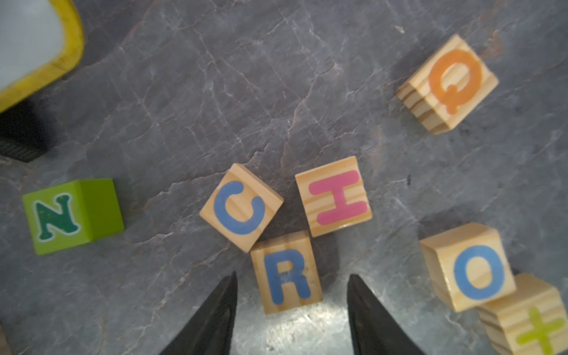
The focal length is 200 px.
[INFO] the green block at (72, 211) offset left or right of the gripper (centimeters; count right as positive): -10.0
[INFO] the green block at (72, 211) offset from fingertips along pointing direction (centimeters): 1.4
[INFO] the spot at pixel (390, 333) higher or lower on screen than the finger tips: lower
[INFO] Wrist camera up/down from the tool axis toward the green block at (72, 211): up
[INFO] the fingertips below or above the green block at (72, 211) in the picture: below
